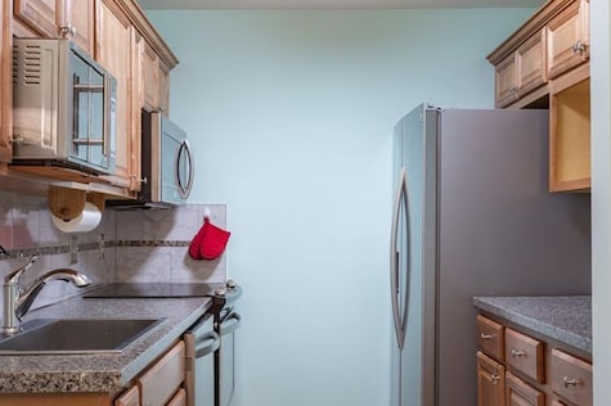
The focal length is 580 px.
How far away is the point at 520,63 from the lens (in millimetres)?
2970

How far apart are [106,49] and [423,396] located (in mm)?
1941

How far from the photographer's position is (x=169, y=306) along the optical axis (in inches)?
91.3

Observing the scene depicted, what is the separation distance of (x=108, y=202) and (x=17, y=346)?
1143 millimetres

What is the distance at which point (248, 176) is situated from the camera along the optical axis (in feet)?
10.8

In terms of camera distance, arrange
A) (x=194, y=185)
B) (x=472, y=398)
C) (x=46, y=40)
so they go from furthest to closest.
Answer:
(x=194, y=185) → (x=472, y=398) → (x=46, y=40)

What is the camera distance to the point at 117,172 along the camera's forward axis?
2.20 m

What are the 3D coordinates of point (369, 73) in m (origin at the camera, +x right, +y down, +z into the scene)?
(0.36, -0.73, 3.35)

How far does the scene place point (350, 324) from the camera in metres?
3.29

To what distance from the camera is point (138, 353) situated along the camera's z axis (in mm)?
1421

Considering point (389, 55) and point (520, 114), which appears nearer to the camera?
point (520, 114)

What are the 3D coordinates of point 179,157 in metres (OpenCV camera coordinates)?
(-0.63, -0.23, 2.89)

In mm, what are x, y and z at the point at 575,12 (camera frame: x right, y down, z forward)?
(1064, -753, 2418)

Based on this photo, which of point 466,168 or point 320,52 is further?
point 320,52

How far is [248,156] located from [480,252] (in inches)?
54.5

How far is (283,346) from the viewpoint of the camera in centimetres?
327

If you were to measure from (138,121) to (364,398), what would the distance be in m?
1.96

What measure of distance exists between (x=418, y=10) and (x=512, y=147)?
116cm

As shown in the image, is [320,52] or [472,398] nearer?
[472,398]

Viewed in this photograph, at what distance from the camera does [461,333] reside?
8.46 ft

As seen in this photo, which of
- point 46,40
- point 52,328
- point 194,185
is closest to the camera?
point 46,40

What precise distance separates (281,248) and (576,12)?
1.80 metres

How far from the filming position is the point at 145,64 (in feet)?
8.86
